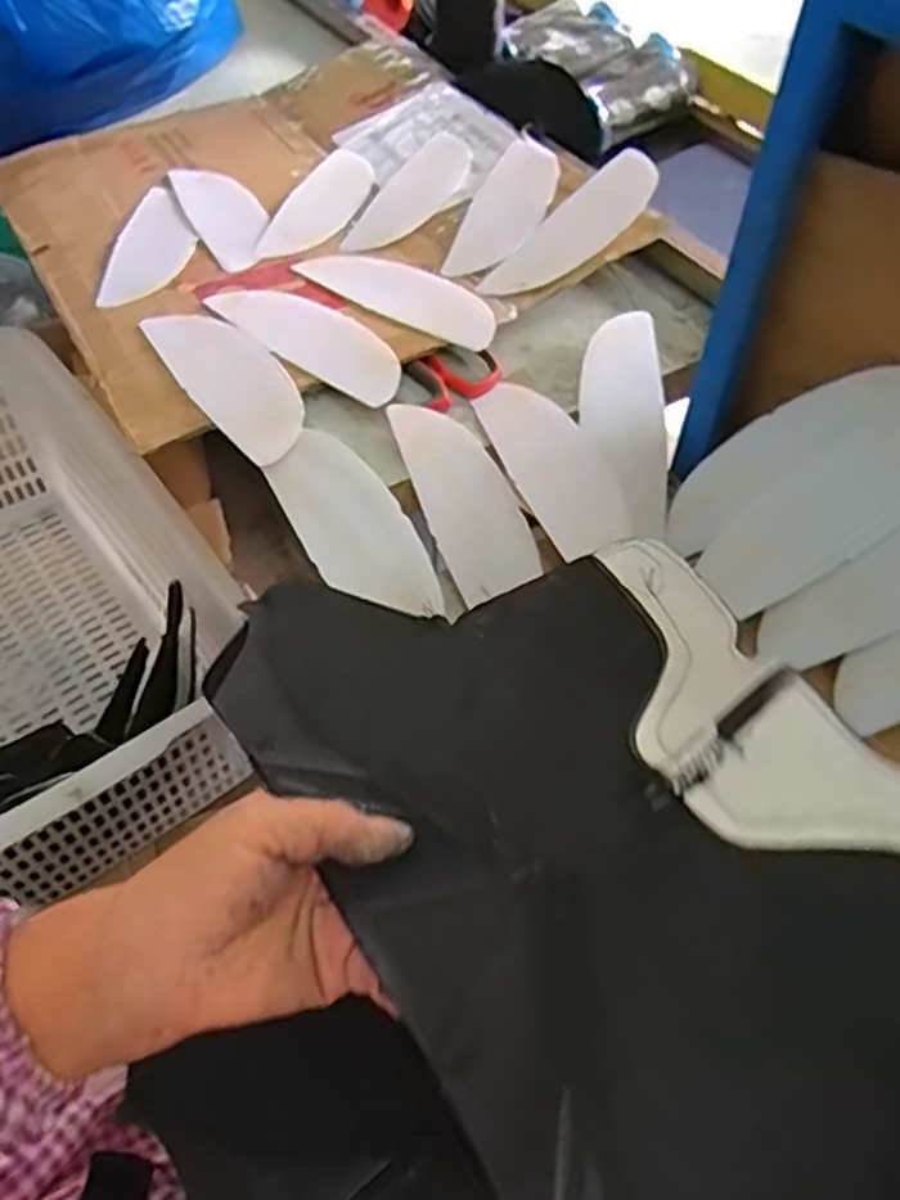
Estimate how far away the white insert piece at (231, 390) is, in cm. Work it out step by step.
Edge pixels: (146, 319), (284, 456)
True size: about 15.1 cm
Size in the image = sqrt((284 - 146)^2 + (456 - 319)^2) = 194 px
Focal length: about 850 px
Depth = focal length * true size / size in the image = 850 * 15.1 / 194 = 66.2 cm
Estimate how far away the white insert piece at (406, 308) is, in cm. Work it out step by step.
Edge pixels: (298, 263), (493, 340)
True size: about 18.0 cm
Size in the image = sqrt((493 - 298)^2 + (340 - 263)^2) = 210 px
Depth = focal length * true size / size in the image = 850 * 18.0 / 210 = 72.9 cm
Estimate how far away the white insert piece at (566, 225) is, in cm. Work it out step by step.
Edge pixels: (486, 296), (645, 154)
True size: about 19.1 cm
Size in the image = sqrt((645 - 486)^2 + (296 - 154)^2) = 213 px
Depth = focal length * true size / size in the image = 850 * 19.1 / 213 = 76.2 cm
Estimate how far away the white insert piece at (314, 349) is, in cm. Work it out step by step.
Edge pixels: (209, 296), (393, 398)
True size: about 17.3 cm
Size in the image = sqrt((393 - 209)^2 + (398 - 296)^2) = 210 px
Depth = focal length * true size / size in the image = 850 * 17.3 / 210 = 70.0 cm
